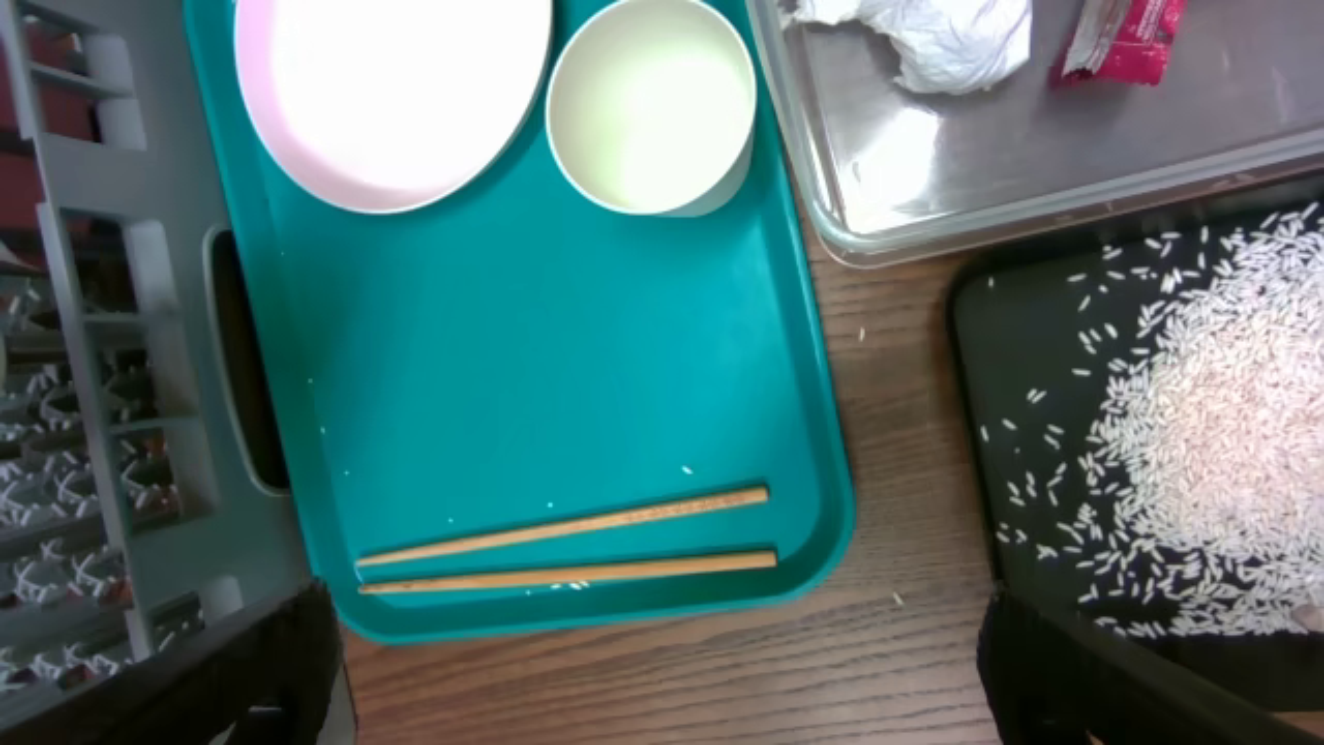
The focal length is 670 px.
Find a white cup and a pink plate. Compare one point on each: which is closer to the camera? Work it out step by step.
White cup: at (654, 90), depth ≈ 24.1 cm
Pink plate: at (387, 83), depth ≈ 35.5 cm
Compare the depths: 24.1 < 35.5
Closer: white cup
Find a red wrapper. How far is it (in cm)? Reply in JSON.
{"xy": [1120, 50], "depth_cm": 22.9}
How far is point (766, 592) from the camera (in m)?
0.313
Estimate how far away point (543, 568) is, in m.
0.358
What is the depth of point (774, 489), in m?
0.321
